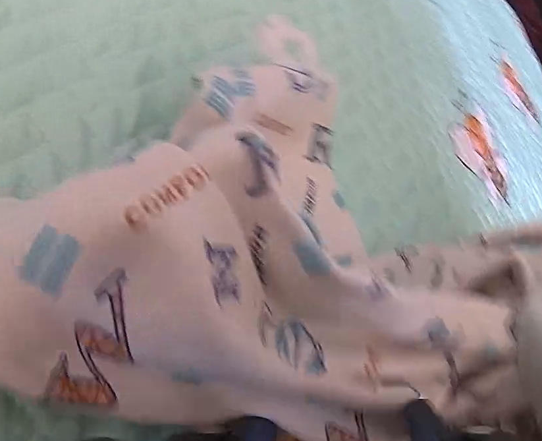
By my estimate, the spot at (x=362, y=132) is 25 centimeters from the camera.
The estimated depth of the spot at (x=268, y=211) from the camera is 12 centimeters.
From the camera's viewpoint, the closer of the spot at (x=512, y=162) and the spot at (x=180, y=2) is the spot at (x=180, y=2).
The 3D distance between the spot at (x=242, y=2) and the spot at (x=180, y=2) comes to 4 centimeters.
The z-distance from the camera to the spot at (x=117, y=107) is 15 centimeters.
